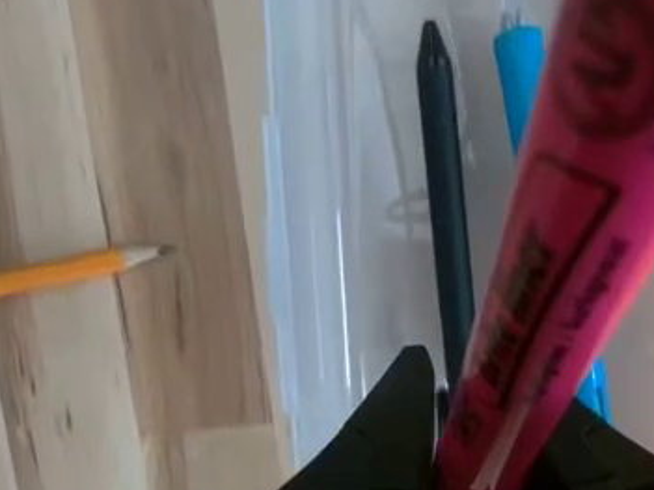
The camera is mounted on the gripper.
What's the range from the camera to the dark pencil at column 442, row 166, in centimeters? Use a full sentence. The distance between the lens and the dark pencil at column 442, row 166 is 16.5 cm.
What's the range from the camera to pixel column 30, row 250, in centimeters? Use a full sentence. The distance between the lens and pixel column 30, row 250 is 19.7 cm.
What's the range from the camera to pixel column 464, row 122, in centimeters? Use a full sentence. The distance between the lens and pixel column 464, row 122 is 16.9 cm.
What's the range from the camera to pixel column 177, row 136, in centimeters? Use a full sentence. The distance between the lens and pixel column 177, row 136 is 18.6 cm.
What's the range from the camera to pixel column 354, row 2, in centimeters? Use a full sentence. The distance between the lens and pixel column 354, row 2 is 17.3 cm.
What's the range from the camera to pixel column 617, row 474, in centimeters? Use a full sentence. The distance between the lens and pixel column 617, row 474 is 5.7 cm.
